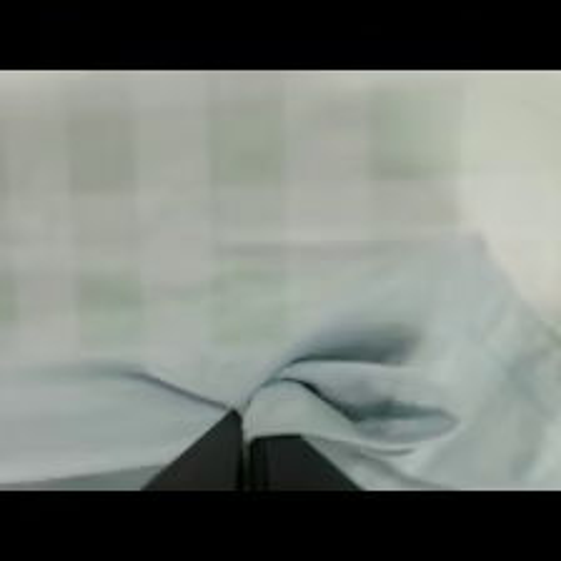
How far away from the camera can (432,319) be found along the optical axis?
0.28 meters

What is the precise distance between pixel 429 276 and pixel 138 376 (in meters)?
0.17

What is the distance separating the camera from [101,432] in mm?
334

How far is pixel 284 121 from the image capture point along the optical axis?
0.914ft

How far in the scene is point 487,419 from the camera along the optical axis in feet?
0.91

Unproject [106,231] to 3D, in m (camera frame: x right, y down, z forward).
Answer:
(-0.074, -0.043, 0.312)

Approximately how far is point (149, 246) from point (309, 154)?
0.10 m

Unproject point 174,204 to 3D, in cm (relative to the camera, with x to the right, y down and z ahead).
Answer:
(-3.6, -5.6, 29.9)

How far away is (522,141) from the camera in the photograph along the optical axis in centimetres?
25.3

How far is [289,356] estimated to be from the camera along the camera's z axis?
30.0 cm

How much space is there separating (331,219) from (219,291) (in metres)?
0.07

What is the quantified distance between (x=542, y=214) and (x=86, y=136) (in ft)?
0.75

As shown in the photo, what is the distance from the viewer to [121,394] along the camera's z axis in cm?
32.8

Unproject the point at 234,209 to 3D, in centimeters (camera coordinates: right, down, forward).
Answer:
(-0.5, -5.2, 29.1)

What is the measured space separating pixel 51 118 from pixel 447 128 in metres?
0.20

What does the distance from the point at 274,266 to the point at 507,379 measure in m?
0.12

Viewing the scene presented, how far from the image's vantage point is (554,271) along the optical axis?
0.848 ft

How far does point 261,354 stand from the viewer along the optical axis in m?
0.30
